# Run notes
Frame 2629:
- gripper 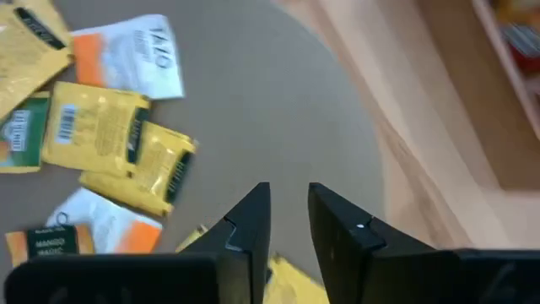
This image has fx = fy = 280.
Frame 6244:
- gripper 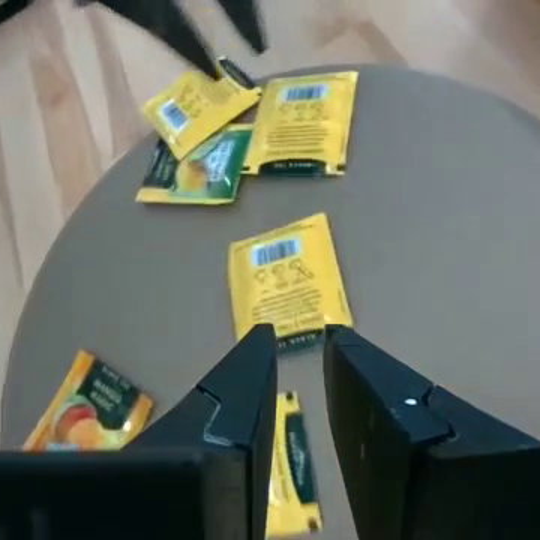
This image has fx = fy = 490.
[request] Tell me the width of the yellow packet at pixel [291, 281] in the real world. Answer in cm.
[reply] 6.6 centimeters.
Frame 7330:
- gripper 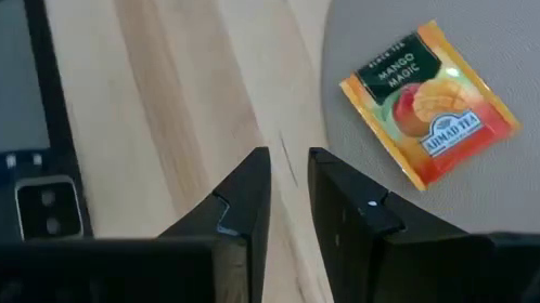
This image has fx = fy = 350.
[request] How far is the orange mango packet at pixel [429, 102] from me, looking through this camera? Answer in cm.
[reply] 19.8 centimeters.
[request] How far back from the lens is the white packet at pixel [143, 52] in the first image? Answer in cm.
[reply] 21.6 centimeters.
